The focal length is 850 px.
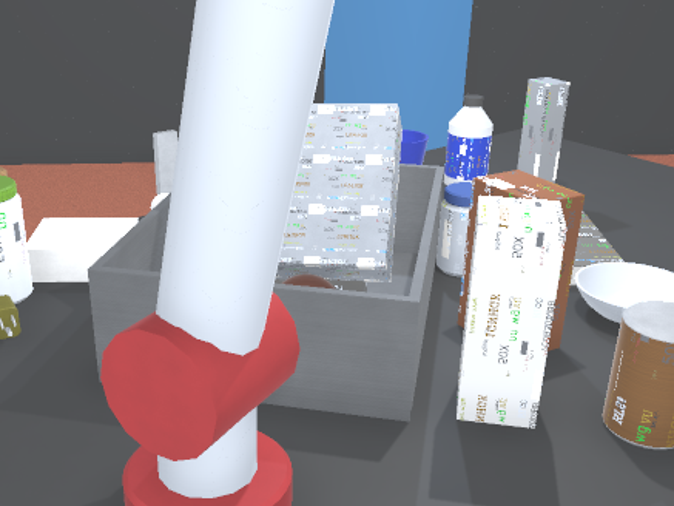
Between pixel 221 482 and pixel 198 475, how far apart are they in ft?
0.058

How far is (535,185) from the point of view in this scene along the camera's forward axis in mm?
859

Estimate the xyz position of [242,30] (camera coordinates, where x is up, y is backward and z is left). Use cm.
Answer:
(11.7, -45.2, 5.0)

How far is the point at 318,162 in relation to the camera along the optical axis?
86.7cm

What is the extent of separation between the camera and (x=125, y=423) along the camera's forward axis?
580 mm

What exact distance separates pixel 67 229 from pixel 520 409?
0.612 meters

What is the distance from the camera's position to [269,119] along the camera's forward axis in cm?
47.7

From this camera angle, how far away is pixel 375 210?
0.844m

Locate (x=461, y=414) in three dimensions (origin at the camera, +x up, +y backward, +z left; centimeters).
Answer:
(-14.5, -76.6, -11.2)

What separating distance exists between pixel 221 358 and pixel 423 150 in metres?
0.853

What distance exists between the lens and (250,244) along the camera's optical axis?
1.694 ft

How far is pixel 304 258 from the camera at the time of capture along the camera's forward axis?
33.14 inches

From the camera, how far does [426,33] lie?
2501 millimetres

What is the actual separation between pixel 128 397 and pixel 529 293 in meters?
0.340

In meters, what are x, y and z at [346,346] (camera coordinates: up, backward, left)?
(-0.082, -0.745, -0.008)

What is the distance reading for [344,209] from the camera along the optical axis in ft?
2.787
